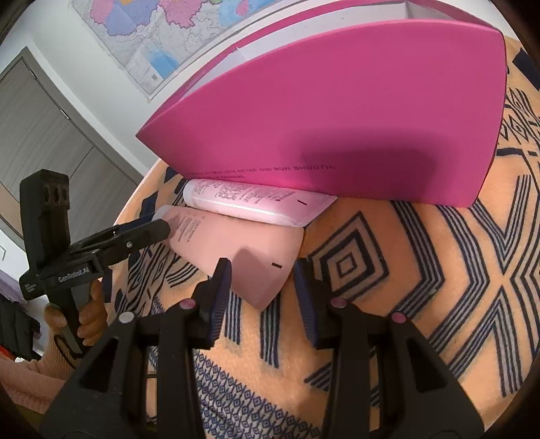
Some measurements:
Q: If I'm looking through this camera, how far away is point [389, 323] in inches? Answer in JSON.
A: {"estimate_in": 2.3}
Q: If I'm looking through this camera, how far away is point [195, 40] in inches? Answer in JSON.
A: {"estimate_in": 12.8}
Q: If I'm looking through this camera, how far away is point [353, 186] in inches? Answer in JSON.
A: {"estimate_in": 4.8}
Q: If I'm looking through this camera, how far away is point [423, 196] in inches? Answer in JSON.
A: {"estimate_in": 3.8}
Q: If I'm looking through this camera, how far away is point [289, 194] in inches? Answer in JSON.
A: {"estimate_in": 5.4}
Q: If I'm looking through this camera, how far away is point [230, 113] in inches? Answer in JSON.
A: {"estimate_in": 4.3}
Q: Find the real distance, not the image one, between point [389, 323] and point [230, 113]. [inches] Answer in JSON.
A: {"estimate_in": 5.0}
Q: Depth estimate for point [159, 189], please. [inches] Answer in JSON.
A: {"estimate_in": 13.2}
